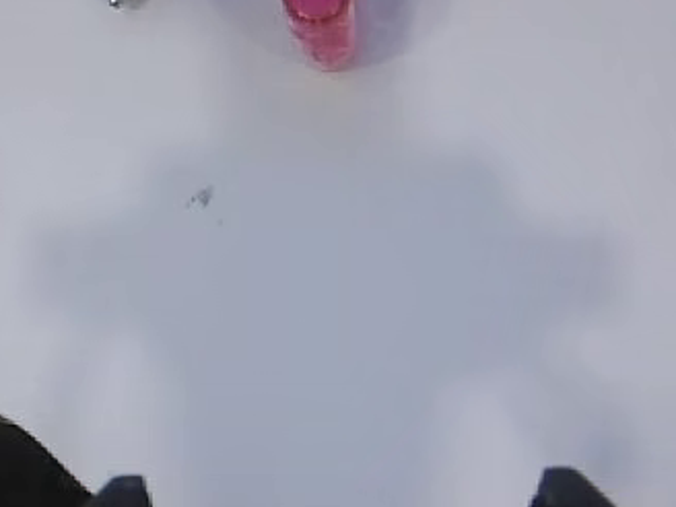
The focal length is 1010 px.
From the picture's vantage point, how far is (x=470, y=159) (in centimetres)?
29.5

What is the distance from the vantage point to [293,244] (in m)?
0.298

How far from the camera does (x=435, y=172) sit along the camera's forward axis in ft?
0.971

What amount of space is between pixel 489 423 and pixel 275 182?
9.4 cm

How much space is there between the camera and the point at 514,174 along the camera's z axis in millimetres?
294

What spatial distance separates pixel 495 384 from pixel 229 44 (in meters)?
0.128

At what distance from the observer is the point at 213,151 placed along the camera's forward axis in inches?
11.93

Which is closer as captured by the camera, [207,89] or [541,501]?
[541,501]

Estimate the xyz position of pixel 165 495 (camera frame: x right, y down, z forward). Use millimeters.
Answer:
(-50, 71, 295)

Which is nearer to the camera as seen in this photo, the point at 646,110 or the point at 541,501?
the point at 541,501

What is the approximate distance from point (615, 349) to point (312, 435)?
0.295 ft

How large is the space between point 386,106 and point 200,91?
2.20 inches

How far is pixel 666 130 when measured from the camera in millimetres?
290

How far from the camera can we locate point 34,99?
0.310m

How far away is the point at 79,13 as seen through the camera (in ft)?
1.020

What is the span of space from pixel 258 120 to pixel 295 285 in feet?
0.166

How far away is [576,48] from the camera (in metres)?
0.295

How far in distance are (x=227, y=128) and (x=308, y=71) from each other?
29 millimetres

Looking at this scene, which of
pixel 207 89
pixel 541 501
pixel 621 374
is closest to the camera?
pixel 541 501

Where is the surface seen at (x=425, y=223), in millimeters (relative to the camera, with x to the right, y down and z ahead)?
(26, -9, 295)

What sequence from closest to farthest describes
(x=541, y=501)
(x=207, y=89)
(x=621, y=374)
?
(x=541, y=501), (x=621, y=374), (x=207, y=89)

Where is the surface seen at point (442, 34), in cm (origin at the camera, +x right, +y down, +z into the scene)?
(3.1, -6.4, 30.0)
